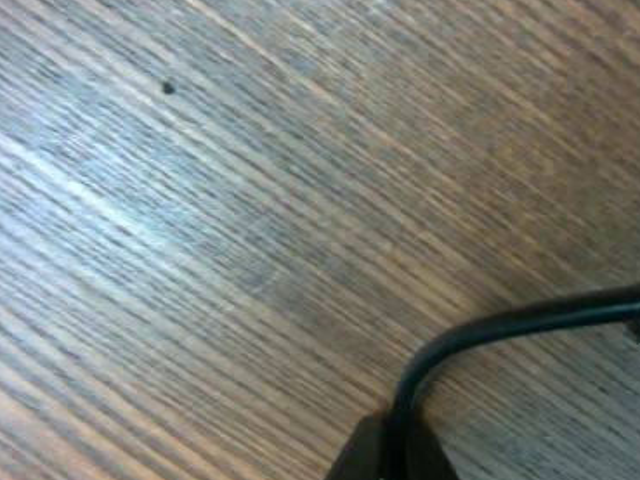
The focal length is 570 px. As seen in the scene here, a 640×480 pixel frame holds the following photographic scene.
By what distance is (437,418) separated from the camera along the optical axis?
93 mm

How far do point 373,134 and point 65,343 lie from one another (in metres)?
0.070

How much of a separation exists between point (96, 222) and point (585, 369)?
8.3 centimetres

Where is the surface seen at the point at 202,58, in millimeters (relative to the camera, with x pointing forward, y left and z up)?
(86, 17, 27)

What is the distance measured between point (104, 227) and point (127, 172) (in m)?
0.011

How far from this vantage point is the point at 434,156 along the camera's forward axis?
0.263 feet

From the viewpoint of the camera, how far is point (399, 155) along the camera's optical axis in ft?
0.268

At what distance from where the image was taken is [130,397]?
0.110 meters

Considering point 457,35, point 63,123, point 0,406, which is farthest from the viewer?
point 0,406

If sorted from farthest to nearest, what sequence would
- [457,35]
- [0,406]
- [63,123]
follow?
1. [0,406]
2. [63,123]
3. [457,35]

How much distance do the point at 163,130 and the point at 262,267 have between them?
26 mm

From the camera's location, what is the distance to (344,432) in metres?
0.099

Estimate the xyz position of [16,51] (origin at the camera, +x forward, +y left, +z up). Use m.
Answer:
(0.094, 0.046, 0.029)

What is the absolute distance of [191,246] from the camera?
0.314ft

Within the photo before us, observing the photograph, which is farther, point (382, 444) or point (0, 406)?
point (0, 406)

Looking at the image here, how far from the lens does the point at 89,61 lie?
9.1cm

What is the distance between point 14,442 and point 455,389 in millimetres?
90

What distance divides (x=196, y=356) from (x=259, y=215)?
0.030 metres

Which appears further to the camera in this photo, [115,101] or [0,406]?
[0,406]

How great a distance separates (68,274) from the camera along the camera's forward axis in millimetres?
104

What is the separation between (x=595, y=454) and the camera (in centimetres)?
8.7

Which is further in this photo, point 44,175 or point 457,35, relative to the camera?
point 44,175

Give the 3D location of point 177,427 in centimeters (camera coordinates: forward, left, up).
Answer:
(10.9, 2.6, -3.5)
